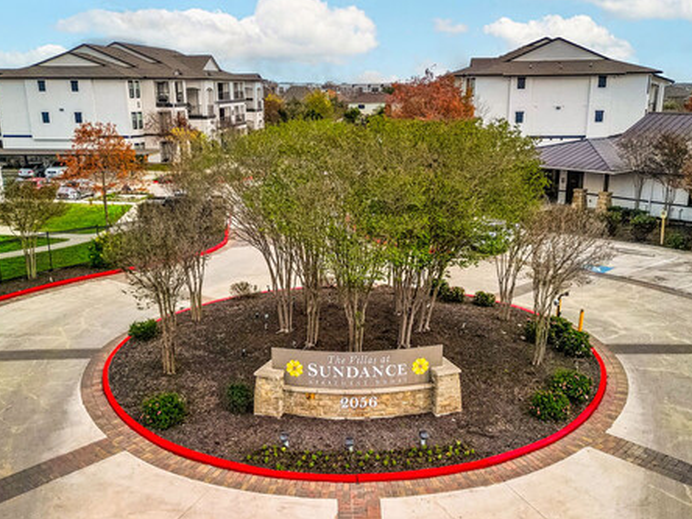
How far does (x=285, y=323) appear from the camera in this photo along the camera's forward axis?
58.2 feet

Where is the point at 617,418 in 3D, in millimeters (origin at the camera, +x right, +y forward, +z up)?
(5772, 13707, -3377)

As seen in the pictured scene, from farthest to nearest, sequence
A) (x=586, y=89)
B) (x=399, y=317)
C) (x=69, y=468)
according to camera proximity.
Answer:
(x=586, y=89), (x=399, y=317), (x=69, y=468)

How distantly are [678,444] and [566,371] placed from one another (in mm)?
2886

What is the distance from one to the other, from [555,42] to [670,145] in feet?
92.1

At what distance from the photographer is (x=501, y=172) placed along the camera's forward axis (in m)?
16.7

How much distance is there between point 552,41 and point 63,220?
42124 millimetres

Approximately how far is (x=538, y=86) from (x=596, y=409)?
4364 cm

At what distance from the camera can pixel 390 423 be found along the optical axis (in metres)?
13.2

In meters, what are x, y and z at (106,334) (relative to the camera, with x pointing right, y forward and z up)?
(-6.90, 18.81, -2.17)

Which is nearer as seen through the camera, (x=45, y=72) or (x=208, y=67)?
(x=45, y=72)

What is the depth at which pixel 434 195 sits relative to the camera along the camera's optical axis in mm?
14074

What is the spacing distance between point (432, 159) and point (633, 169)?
852 inches

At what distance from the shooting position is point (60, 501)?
35.3ft

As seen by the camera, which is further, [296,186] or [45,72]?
[45,72]

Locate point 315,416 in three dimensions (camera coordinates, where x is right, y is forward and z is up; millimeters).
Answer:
(-624, 13300, -3241)

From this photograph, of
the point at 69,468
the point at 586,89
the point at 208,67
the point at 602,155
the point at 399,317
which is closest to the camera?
the point at 69,468

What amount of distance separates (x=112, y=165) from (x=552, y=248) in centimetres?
2617

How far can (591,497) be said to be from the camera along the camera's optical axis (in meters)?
10.9

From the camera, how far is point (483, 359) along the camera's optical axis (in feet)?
53.0

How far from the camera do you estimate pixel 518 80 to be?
5358 cm

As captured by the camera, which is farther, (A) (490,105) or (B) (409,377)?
(A) (490,105)

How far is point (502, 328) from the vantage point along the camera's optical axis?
18570 millimetres
